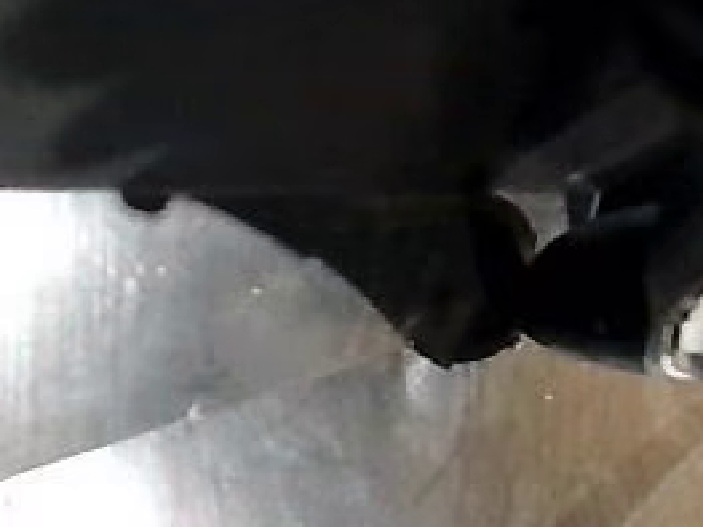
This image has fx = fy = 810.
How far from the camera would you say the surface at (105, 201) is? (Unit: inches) 2.4
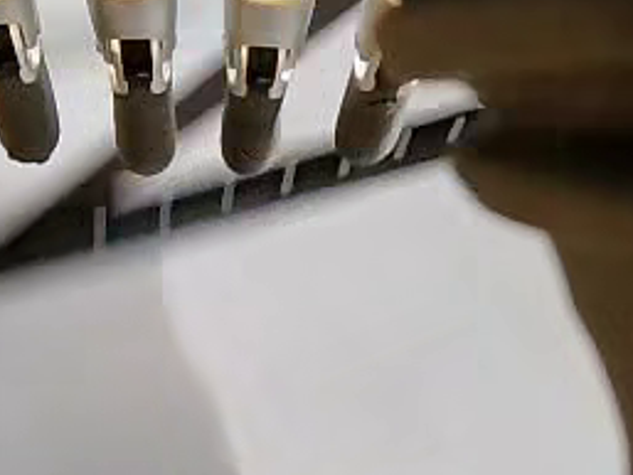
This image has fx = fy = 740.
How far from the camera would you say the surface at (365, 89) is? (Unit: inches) 6.0
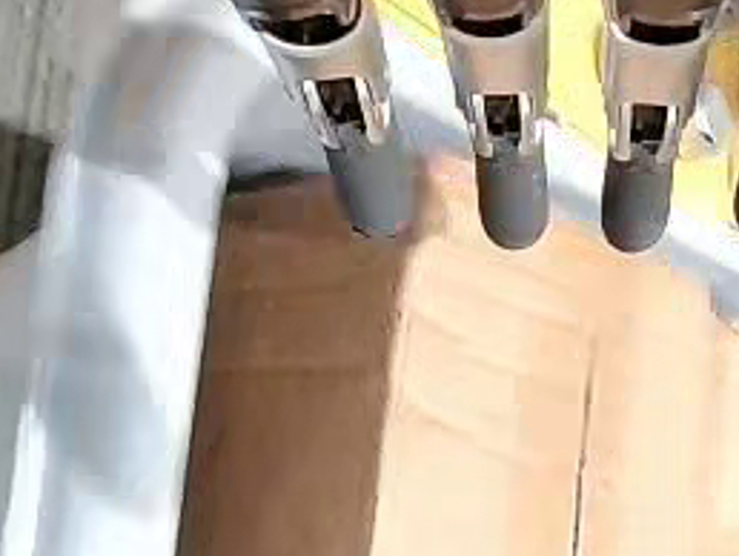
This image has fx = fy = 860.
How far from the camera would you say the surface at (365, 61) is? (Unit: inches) 4.7
